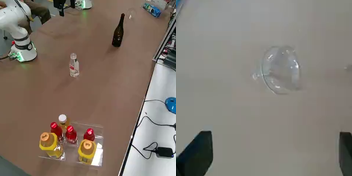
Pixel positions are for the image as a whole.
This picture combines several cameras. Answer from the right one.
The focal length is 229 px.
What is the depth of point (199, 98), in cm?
62.3
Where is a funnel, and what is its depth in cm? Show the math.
Position in the image: (282, 70)
Edges: (277, 46), (277, 94)
Span in the image = 94 - 46 = 48 px
Actual span ≈ 12.3 cm
Distance from the camera = focal length · actual span / span in the image = 229 · 12.3 / 48 = 58.7 cm
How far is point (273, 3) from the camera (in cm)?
54.3
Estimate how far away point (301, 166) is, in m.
0.607
